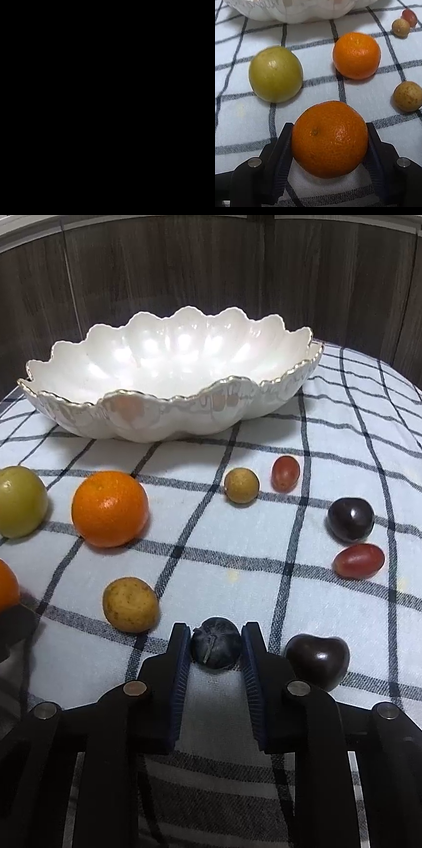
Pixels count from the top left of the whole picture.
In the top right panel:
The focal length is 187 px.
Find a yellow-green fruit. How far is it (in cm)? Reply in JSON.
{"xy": [275, 78], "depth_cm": 14.1}
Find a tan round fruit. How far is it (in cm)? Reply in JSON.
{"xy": [409, 96], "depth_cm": 13.9}
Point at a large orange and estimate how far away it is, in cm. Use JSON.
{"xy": [329, 139], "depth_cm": 9.1}
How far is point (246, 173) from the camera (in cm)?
6.5
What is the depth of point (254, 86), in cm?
14.5
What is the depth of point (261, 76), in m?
0.140
